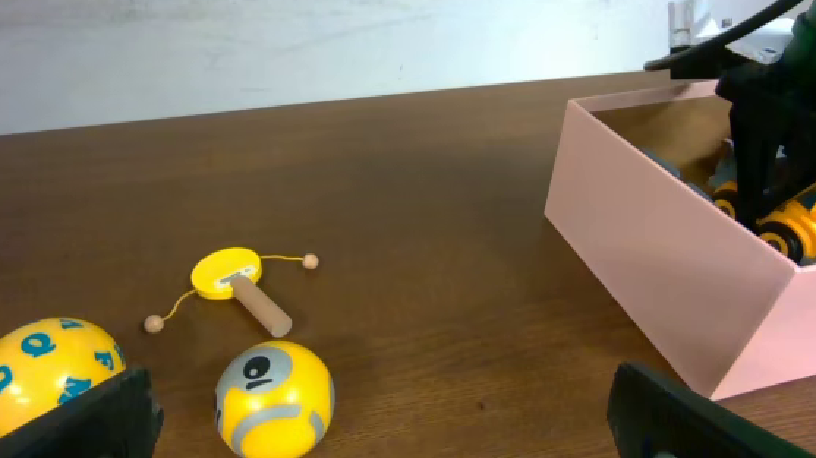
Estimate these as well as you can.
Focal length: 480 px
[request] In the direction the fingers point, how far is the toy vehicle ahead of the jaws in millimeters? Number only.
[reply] 180
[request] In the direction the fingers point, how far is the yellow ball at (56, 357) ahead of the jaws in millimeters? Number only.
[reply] 101
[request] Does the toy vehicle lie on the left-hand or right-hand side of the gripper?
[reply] right
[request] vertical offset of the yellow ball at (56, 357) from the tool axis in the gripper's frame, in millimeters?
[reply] down 84
